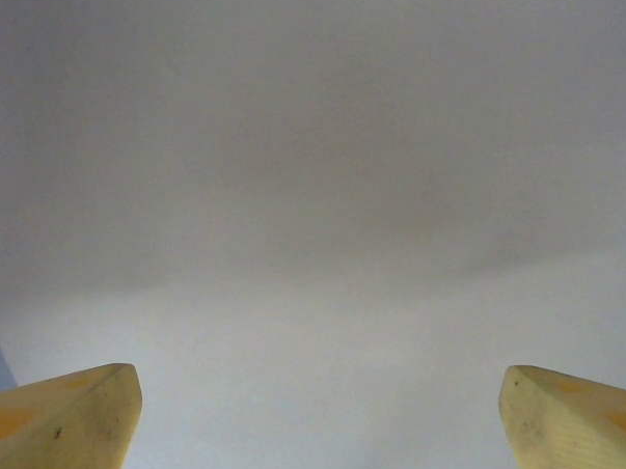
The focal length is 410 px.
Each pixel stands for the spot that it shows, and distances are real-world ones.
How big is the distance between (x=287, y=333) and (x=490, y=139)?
0.262 ft

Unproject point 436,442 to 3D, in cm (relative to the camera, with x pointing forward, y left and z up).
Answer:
(14.0, -4.3, -7.2)

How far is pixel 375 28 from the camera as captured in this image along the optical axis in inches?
3.87

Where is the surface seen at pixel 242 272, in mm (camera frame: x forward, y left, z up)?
(117, 20, -11)

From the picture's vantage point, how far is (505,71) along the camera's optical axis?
102mm

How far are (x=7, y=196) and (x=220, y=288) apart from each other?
0.202 ft

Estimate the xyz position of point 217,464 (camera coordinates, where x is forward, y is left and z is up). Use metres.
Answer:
(0.140, 0.033, -0.079)

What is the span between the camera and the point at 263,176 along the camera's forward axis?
4.29 inches

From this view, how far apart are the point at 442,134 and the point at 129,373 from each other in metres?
0.096

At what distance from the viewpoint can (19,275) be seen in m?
0.116

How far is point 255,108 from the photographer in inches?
4.07

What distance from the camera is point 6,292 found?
0.384ft

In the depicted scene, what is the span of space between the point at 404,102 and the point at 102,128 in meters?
0.078

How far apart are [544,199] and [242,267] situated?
8.7 centimetres

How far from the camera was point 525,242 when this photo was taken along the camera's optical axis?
11.8cm

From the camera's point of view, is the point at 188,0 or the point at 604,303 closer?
the point at 188,0

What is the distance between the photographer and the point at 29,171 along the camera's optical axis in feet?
0.349

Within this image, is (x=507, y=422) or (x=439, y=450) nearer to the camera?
(x=507, y=422)

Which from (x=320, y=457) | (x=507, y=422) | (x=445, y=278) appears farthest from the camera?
(x=320, y=457)

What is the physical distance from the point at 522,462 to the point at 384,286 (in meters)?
0.053

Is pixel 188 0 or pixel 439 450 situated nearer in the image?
pixel 188 0

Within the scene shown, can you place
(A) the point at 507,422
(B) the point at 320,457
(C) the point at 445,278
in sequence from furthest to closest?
(B) the point at 320,457 → (C) the point at 445,278 → (A) the point at 507,422

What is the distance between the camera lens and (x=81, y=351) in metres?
0.124
